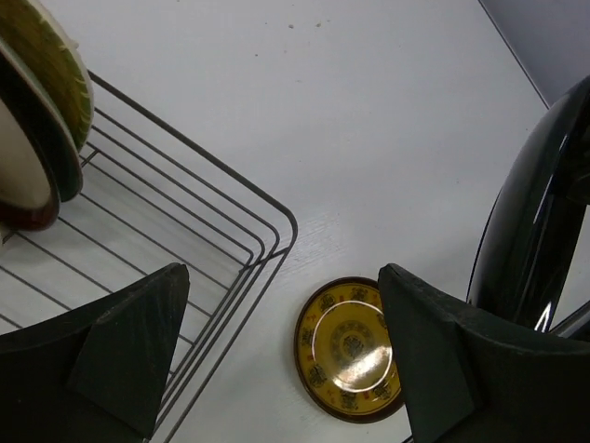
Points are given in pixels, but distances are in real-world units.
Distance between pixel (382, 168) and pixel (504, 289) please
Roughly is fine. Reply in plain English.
13 in

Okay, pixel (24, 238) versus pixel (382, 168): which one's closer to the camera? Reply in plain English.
I'd say pixel (24, 238).

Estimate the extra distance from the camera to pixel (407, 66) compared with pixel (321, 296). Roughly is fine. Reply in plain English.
I'd say 7 in.

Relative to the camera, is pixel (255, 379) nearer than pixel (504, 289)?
No

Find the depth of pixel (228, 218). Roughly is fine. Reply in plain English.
Roughly 16 in from the viewpoint.

